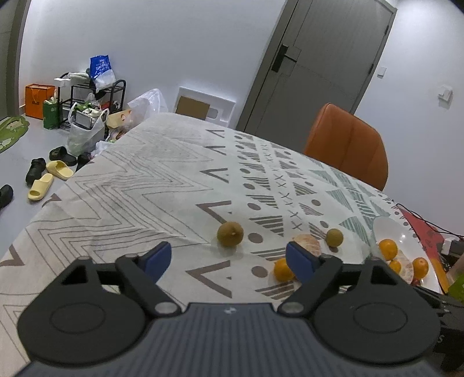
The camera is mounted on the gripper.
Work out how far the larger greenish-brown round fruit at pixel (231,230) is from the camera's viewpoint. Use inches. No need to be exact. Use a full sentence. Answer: From the lens, the larger greenish-brown round fruit at pixel (231,230) is about 8 inches away.
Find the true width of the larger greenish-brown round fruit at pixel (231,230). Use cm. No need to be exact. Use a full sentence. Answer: To grasp the larger greenish-brown round fruit at pixel (231,230), the gripper must open about 3 centimeters.
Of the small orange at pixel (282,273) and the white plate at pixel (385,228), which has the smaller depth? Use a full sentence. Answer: For the small orange at pixel (282,273) versus the white plate at pixel (385,228), closer to the camera is the small orange.
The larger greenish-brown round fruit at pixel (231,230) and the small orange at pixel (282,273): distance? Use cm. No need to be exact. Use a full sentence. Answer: The distance from the larger greenish-brown round fruit at pixel (231,230) to the small orange at pixel (282,273) is 7 centimeters.
